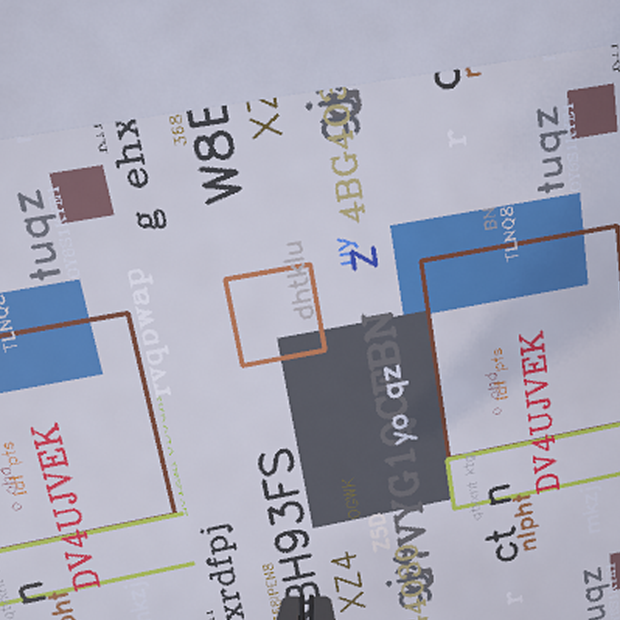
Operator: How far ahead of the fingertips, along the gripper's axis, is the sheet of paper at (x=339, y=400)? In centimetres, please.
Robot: approximately 3.4 centimetres
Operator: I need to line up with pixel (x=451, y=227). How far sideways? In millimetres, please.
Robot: right by 34 millimetres
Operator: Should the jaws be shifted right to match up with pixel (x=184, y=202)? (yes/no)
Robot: no
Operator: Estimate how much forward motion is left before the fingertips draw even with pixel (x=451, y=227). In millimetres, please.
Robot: approximately 39 millimetres
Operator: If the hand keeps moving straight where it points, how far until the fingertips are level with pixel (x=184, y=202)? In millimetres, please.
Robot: approximately 33 millimetres
